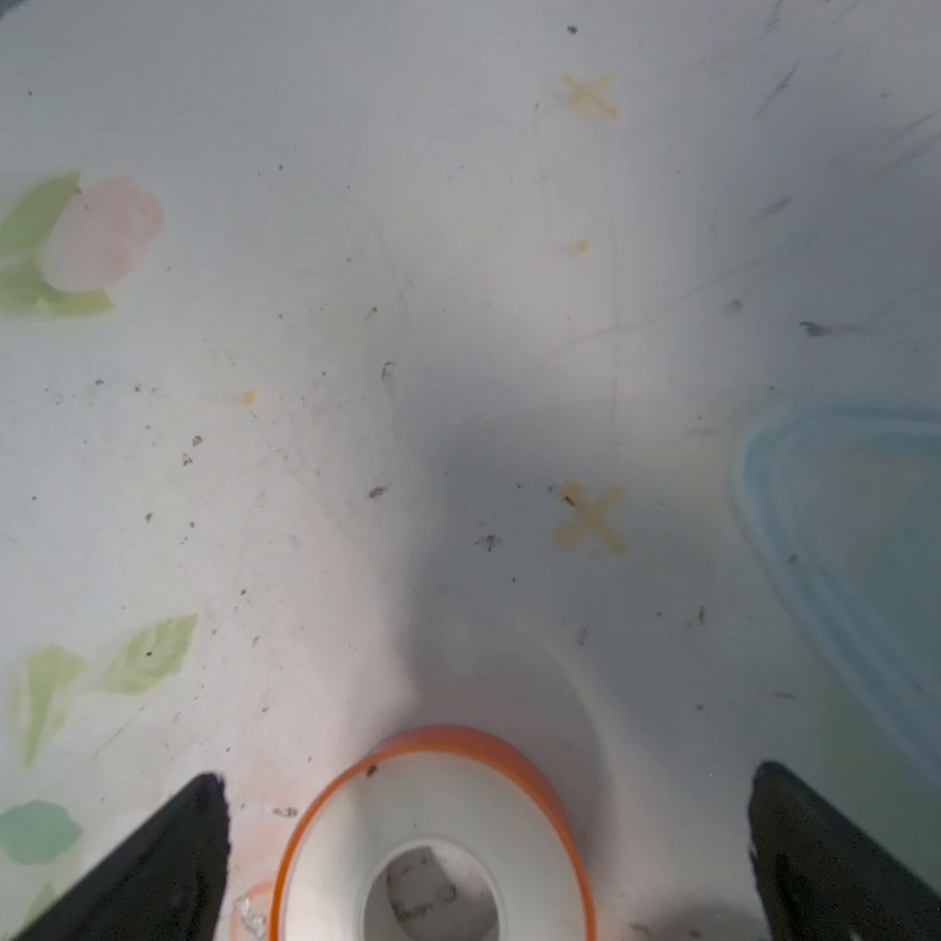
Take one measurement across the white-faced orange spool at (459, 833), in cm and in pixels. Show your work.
Physical size ≈ 6.8 cm
Edge pixels: (293, 833), (571, 833)
Size in the image = 571 - 293 = 278 px
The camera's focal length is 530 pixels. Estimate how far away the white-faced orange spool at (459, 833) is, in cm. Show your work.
Distance = focal length · physical size / size in the image = 530 · 6.8 / 278 = 13.0 cm
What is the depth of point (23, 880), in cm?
15.0
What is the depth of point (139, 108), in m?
0.207
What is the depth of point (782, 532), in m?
0.151
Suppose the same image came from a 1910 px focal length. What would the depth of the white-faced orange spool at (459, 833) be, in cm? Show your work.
Distance = focal length · physical size / size in the image = 1910 · 6.8 / 278 = 46.7 cm
